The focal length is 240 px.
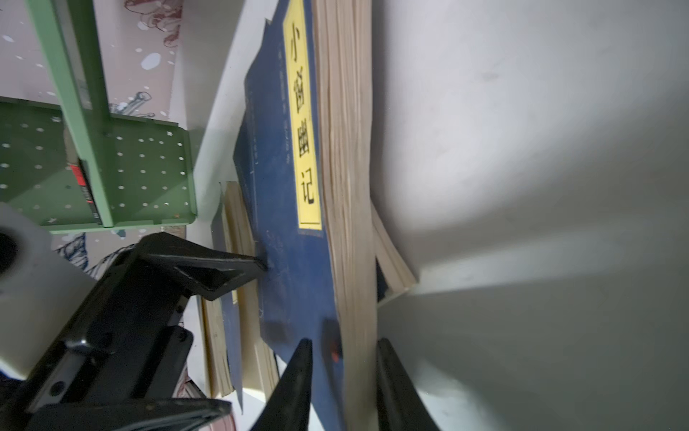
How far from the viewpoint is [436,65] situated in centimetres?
8.4

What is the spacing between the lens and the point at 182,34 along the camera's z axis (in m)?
0.526

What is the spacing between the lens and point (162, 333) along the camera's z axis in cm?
17.3

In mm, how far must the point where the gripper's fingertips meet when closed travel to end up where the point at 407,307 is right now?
31

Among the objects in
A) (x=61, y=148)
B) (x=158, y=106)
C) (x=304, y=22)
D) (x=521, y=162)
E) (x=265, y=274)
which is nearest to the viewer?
(x=521, y=162)

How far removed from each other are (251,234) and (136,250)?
77 mm

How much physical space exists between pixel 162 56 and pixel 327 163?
75.7 cm

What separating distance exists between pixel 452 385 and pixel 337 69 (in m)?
0.114

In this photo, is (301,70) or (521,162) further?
(301,70)

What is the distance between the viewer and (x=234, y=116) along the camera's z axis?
26.5 cm

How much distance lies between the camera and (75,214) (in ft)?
1.203

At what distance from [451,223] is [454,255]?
1.0 cm

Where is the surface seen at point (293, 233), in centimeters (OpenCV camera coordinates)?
(-2.4, 1.0, 11.7)

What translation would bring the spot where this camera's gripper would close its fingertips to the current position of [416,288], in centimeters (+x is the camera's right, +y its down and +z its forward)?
(3.0, -2.2, 0.3)

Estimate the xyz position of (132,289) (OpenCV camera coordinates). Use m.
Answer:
(-0.135, 0.047, 0.155)

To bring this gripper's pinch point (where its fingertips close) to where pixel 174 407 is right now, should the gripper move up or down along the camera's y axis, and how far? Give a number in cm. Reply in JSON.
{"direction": "down", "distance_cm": 3.1}

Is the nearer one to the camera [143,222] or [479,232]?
[479,232]

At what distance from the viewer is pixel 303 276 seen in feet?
0.360

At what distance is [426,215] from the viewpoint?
3.57 inches

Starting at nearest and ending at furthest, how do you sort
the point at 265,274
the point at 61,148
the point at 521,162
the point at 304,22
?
the point at 521,162
the point at 304,22
the point at 265,274
the point at 61,148

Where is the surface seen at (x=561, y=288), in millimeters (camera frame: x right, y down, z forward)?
(58, 19, 65)

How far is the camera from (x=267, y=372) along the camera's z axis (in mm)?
197

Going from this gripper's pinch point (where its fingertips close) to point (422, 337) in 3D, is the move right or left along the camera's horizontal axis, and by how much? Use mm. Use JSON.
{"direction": "right", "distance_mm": 33}

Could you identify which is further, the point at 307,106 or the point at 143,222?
the point at 143,222

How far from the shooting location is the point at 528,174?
0.220 ft

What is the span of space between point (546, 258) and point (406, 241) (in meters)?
0.044
